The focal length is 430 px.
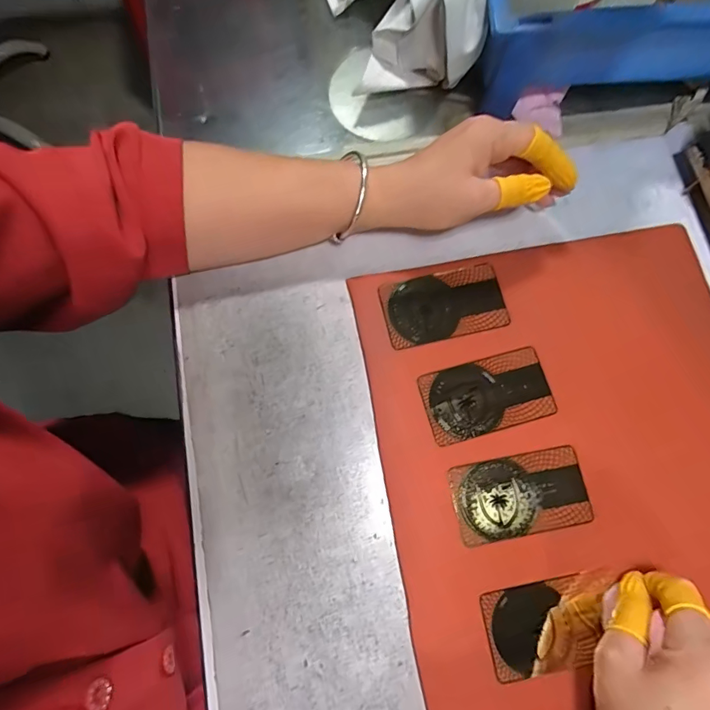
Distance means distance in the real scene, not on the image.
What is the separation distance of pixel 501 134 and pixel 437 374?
15.3 cm

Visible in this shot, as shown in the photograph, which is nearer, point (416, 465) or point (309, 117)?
point (416, 465)

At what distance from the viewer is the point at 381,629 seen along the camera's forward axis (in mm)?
264

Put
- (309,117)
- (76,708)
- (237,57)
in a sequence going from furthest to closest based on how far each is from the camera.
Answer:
(237,57) > (309,117) > (76,708)

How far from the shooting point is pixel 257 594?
0.267m

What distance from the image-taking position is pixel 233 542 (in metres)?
0.272

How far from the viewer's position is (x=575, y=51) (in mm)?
300

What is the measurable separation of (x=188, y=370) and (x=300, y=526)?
0.421 ft

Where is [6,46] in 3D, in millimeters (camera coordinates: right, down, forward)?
(-1017, -901, 1267)

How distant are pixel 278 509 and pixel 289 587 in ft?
0.152

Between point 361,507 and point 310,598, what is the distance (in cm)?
6.2

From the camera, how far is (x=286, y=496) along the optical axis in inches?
11.03

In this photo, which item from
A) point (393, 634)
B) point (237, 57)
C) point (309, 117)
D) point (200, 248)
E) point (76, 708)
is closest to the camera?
point (76, 708)

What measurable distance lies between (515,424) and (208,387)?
208mm

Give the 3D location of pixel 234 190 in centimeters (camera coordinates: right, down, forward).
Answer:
(-7.8, -10.6, 27.9)

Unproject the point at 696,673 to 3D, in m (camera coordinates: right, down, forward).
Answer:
(0.159, 0.148, 0.202)

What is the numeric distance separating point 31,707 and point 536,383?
0.975ft

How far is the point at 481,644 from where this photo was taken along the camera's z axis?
10.17 inches

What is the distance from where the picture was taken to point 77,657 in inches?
6.95

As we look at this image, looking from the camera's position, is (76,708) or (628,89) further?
(628,89)

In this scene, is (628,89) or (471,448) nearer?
(471,448)

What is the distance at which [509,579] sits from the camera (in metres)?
0.264

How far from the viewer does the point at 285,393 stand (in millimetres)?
295
